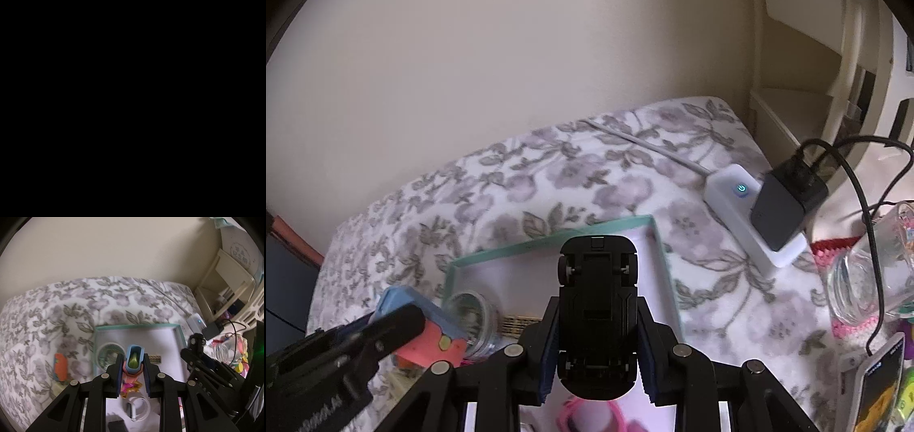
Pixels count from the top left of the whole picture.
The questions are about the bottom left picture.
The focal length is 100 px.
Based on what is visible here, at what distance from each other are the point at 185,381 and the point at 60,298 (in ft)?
1.627

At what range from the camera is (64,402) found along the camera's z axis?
1.87 inches

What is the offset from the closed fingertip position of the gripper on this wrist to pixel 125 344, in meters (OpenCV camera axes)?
(-0.015, -0.002, 0.124)

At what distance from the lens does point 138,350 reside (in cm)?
11.4

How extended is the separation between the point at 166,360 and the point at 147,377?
0.183 meters

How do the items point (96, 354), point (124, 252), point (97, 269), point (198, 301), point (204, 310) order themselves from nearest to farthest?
point (96, 354) → point (124, 252) → point (97, 269) → point (204, 310) → point (198, 301)

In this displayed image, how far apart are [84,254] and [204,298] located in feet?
1.882

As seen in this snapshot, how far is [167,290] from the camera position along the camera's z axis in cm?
37.6

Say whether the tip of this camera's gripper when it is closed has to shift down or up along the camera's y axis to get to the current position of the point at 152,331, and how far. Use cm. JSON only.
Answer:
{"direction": "up", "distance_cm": 3.4}

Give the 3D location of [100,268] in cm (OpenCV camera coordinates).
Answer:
(-12.6, -25.6, 34.9)

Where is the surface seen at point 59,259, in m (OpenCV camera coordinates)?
(-0.305, -0.302, 0.262)

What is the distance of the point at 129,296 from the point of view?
329 millimetres

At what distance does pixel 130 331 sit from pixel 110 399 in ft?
0.586

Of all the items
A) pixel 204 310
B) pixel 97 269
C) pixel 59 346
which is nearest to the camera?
pixel 59 346

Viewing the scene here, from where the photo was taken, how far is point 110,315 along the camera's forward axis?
0.950ft

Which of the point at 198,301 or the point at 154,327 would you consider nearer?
the point at 154,327

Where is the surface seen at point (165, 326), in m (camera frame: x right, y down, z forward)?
(0.096, -0.013, 0.272)

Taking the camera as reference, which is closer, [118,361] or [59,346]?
[118,361]

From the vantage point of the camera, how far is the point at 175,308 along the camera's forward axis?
334 millimetres

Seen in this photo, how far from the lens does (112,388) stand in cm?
7.0

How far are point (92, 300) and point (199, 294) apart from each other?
1.678 feet

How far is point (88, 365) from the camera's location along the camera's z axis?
0.222 meters

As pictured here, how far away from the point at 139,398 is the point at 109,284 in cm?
37.3

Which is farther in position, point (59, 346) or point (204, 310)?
point (204, 310)

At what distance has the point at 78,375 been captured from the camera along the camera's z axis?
0.206 m

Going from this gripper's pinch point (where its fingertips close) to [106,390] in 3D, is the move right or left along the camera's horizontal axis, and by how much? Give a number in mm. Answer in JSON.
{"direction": "left", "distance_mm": 19}

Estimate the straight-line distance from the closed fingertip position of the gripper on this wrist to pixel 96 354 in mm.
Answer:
106
